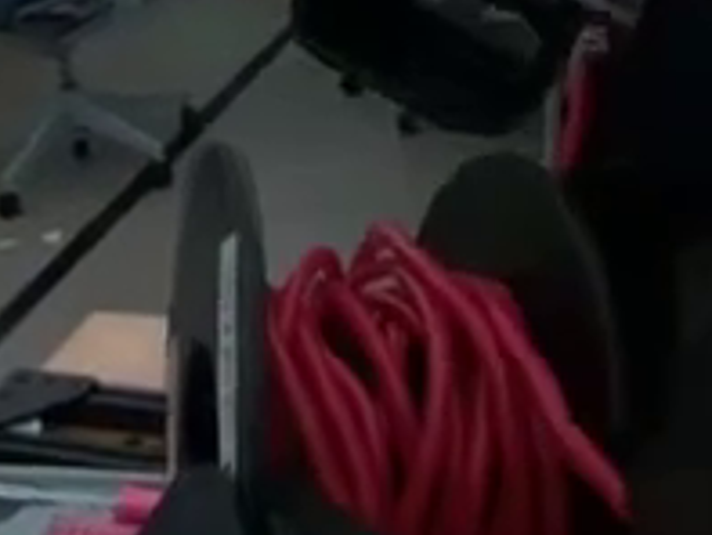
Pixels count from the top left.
Give me the depth of the spot at pixel 225,66. Report lengths in m. Answer in JSON.
Answer:
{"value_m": 3.75}
Depth check: which is nearer the camera, the spot at pixel 417,157 or the red coil located at 475,515? Answer in JSON.
Answer:
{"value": "red coil located at 475,515"}
From the camera's point of view, is the spot at pixel 290,56 or the spot at pixel 77,269 farther away? Answer in JSON.
Answer:
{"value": "spot at pixel 290,56"}
Guess how far the spot at pixel 482,428 is from the lens. Report lengths in m. Answer in JSON.
Answer:
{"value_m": 0.12}
